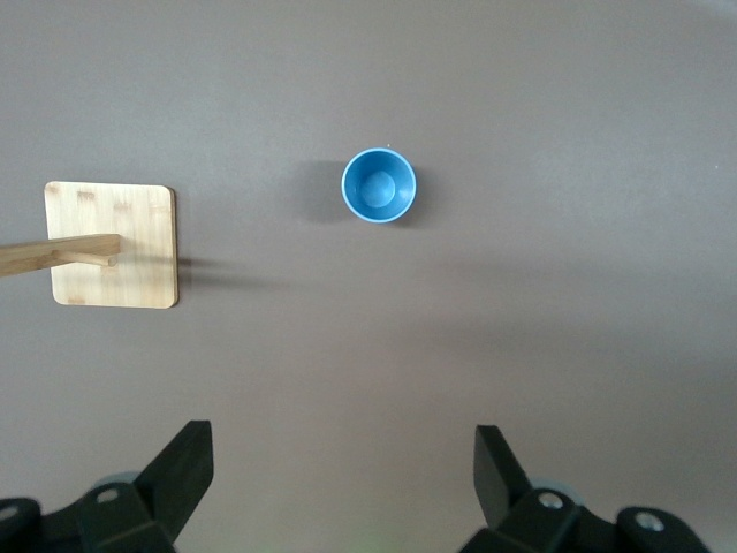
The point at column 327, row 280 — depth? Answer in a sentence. Along the camera's viewing axis, the point at column 327, row 280 is 59.8 cm out.
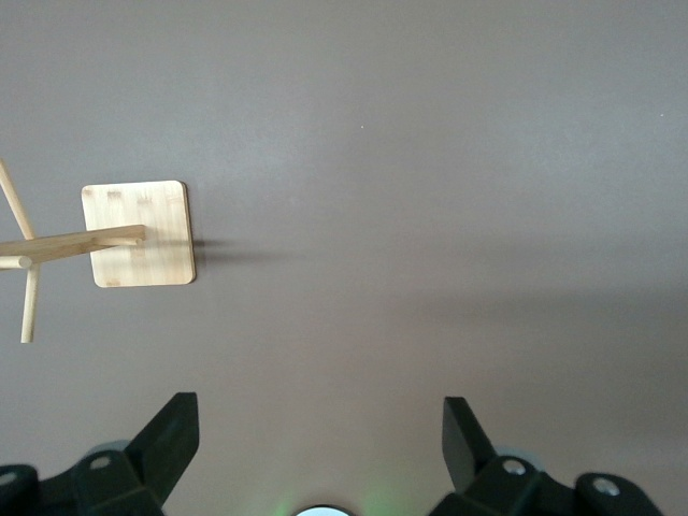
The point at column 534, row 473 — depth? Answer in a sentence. Along the camera's viewing axis, the point at column 534, row 473 is 10.3 cm out.
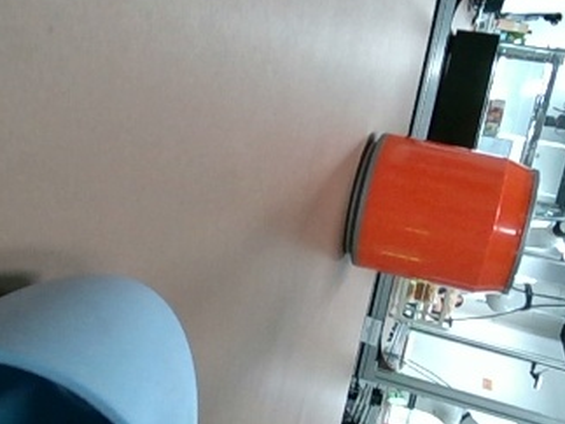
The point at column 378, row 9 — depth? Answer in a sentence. Along the camera's viewing axis, the point at column 378, row 9 is 74.2 cm out.
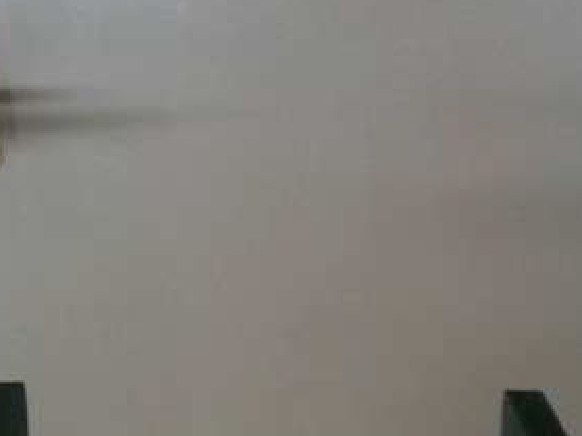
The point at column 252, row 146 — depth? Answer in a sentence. Along the camera's viewing axis, the point at column 252, row 146 is 65.0 cm out.
